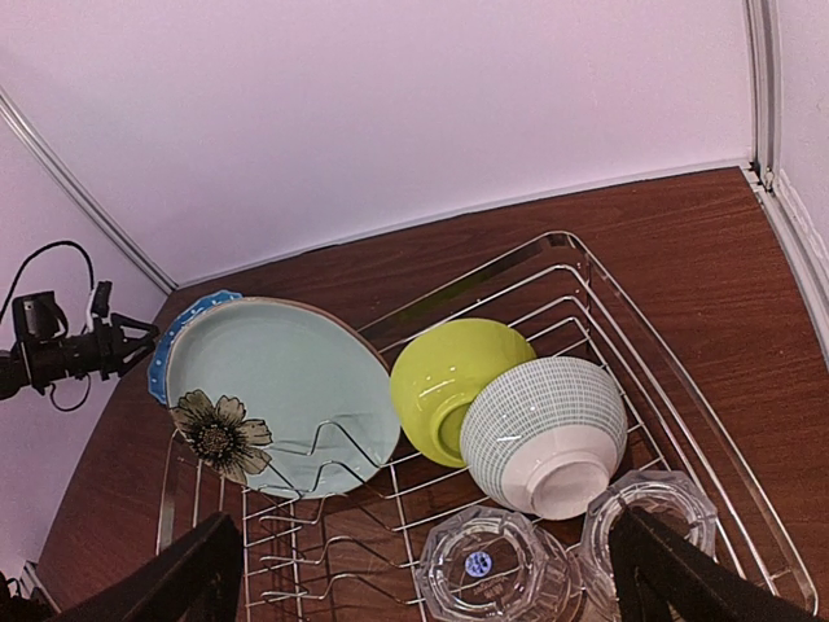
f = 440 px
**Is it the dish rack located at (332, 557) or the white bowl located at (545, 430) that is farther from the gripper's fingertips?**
The dish rack.

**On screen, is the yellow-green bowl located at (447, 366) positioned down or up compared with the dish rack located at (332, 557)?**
Up.

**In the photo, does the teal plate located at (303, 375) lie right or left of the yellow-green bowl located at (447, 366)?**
Left.

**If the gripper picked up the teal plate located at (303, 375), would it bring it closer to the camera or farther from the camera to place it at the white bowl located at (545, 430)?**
Closer.

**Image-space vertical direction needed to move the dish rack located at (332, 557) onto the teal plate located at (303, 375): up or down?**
Up.

